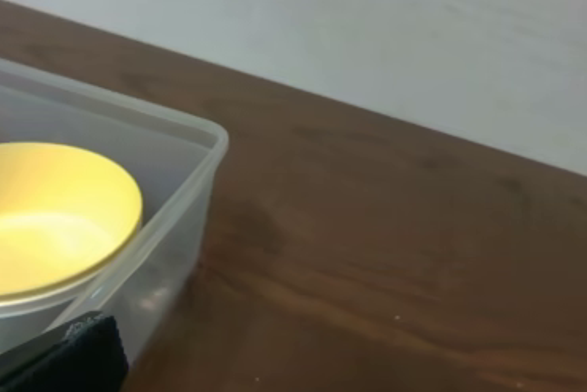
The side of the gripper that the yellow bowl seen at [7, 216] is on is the left.
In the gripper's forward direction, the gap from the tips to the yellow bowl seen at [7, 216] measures 17 centimeters.
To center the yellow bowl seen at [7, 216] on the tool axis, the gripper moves 20 centimeters left and 7 centimeters down.
